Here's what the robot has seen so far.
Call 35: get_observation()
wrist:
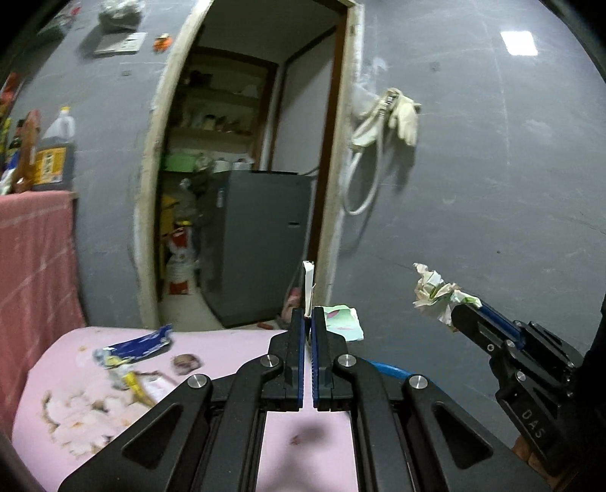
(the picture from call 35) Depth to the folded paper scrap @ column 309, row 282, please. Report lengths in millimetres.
126
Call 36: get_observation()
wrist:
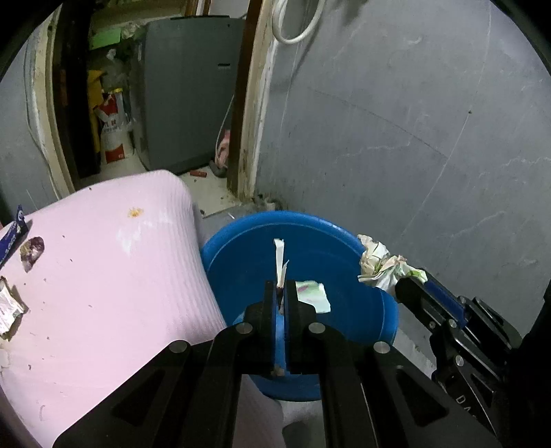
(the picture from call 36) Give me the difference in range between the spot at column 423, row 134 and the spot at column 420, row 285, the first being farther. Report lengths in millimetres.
281
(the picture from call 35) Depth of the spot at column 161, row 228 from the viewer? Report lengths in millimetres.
1321
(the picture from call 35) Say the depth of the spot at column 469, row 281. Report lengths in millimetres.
570
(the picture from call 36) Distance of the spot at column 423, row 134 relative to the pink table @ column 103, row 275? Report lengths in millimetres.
623
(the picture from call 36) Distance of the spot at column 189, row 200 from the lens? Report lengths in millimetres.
220
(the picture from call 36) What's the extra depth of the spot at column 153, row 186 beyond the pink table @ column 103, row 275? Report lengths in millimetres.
80
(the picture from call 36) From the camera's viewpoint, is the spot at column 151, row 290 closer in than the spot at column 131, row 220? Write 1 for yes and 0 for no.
1
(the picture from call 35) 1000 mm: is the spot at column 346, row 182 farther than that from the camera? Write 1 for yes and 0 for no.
0
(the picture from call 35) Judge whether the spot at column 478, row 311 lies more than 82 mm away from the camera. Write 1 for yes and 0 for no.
1
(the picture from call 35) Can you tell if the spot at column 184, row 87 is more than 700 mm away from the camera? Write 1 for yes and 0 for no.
1
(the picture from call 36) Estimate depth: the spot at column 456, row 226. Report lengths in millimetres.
395
